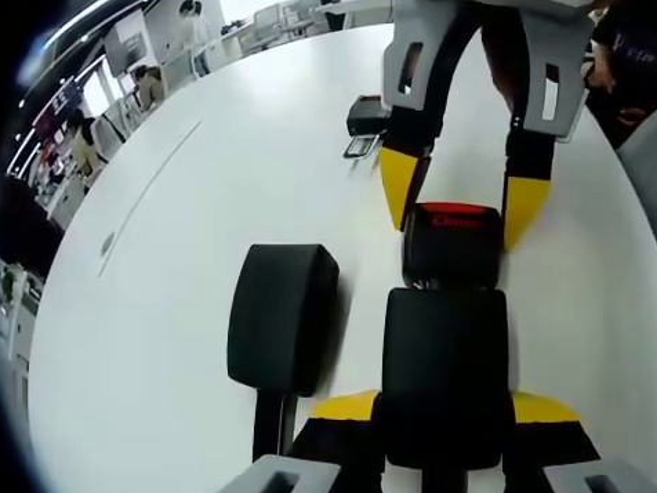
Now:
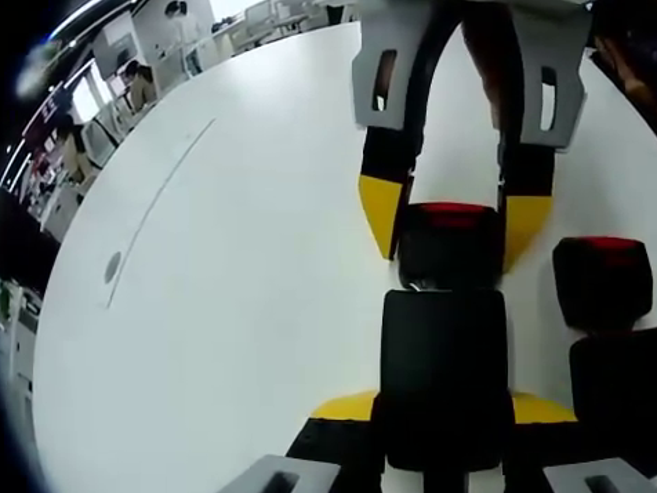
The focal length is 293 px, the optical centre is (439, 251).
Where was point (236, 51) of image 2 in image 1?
[244, 54]
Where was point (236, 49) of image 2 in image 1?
[244, 51]
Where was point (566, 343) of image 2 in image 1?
hidden
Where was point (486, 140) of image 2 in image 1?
hidden
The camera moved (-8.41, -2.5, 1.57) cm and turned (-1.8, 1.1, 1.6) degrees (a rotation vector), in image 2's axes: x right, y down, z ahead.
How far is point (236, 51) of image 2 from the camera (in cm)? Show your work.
Same point in image 1: (244, 54)
Lens distortion: too large to triangulate
Estimated depth: about 224.6 cm
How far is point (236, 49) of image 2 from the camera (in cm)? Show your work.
Same point in image 1: (244, 51)
Lens distortion: too large to triangulate
Estimated depth: about 221.5 cm
